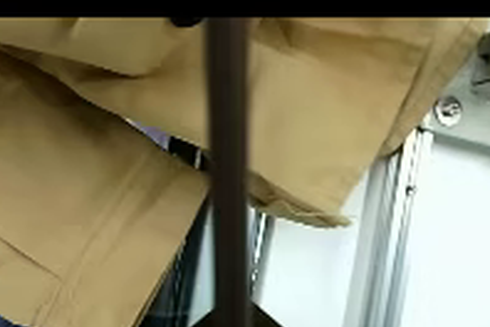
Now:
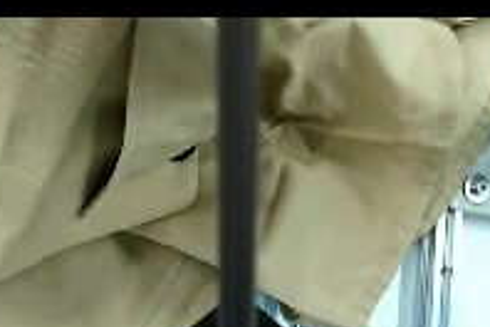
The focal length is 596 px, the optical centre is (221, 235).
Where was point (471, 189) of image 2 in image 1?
[442, 111]
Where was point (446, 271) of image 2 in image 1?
[410, 189]
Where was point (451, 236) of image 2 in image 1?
[418, 157]
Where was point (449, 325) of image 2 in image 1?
[407, 243]
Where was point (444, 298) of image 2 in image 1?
[405, 216]
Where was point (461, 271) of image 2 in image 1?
[425, 191]
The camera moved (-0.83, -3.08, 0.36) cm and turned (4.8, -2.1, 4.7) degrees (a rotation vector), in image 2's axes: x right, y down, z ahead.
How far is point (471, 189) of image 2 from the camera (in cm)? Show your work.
Same point in image 1: (442, 111)
Lens distortion: small
Without the rotation = (442, 111) rotated by (-4.8, 2.1, -4.7) degrees = (455, 142)
Parallax in y = 142 - 189 = -47 px
Pixels from centre = 142 - 235 = -93 px
Depth = (focal length · move down - pixels from centre · move ahead) / parallax = (596 · (-3.08) - (-93) · 0.36) / (-47) = (-1835.68 - (-33.48)) / (-47) = -1802.2 / (-47) = 38.3 cm
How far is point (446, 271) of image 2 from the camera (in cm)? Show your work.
Same point in image 1: (410, 189)
Lens distortion: small
Without the rotation = (410, 189) rotated by (-4.8, 2.1, -4.7) degrees = (431, 222)
Parallax in y = 222 - 271 = -49 px
Pixels from centre = 222 - 235 = -13 px
Depth = (focal length · move down - pixels from centre · move ahead) / parallax = (596 · (-3.08) - (-13) · 0.36) / (-49) = (-1835.68 - (-4.68)) / (-49) = -1831 / (-49) = 37.4 cm
